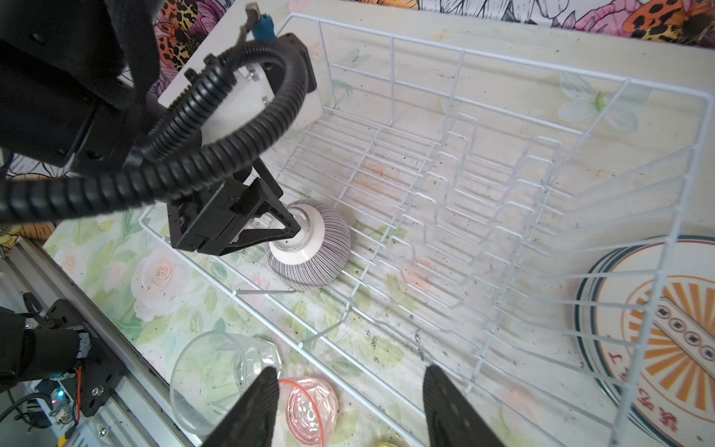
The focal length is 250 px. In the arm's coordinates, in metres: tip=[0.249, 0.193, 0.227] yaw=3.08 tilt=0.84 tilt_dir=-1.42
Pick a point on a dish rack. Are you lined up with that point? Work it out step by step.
Dish rack: pixel (485, 196)
Where the gripper would land if lowered vertically: (391, 348)
Offset right in the picture ~ 0.134 m
Offset up in the picture ~ 0.172 m
Picture right, in the arm's axes = (cos(yaw), sin(yaw)) = (cos(3.08), sin(3.08)) = (-0.998, 0.062)
Picture up, in the arm's axes = (-sin(yaw), cos(yaw)) = (-0.062, -0.998)
Move = offset right * picture right + offset up * picture up = 0.134 * (-0.998, 0.062) + 0.172 * (-0.062, -0.998) = (-0.144, -0.163) m
Target = tip + move = (0.249, 0.193) + (-0.144, -0.163) = (0.105, 0.030) m
Length of the move = sqrt((-0.144)**2 + (-0.163)**2) = 0.217 m
Lined up (within 0.02 m)? 0.217 >= 0.02, so no
